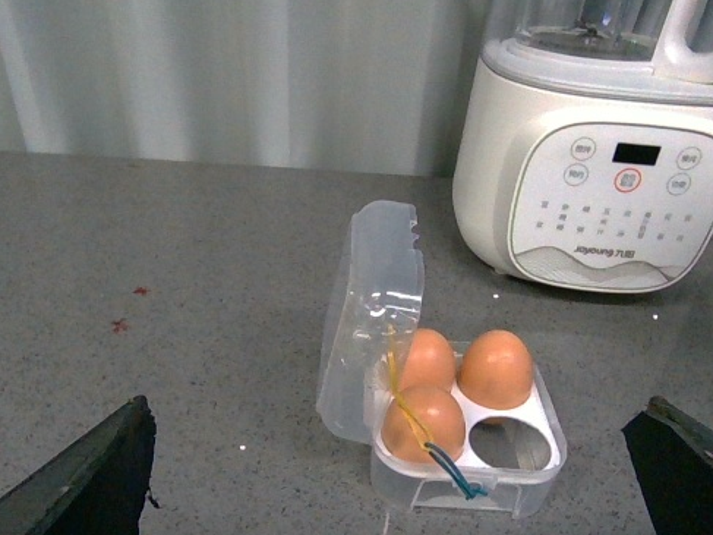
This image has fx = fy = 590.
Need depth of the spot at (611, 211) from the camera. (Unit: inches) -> Looks like 16.8in.
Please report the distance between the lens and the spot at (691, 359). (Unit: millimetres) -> It's roughly 433mm from the lens.
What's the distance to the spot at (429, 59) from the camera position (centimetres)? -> Roughly 64.4cm from the viewpoint.
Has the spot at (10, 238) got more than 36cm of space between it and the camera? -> yes
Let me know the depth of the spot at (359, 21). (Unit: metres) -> Its depth is about 0.628m.
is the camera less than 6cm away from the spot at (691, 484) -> no
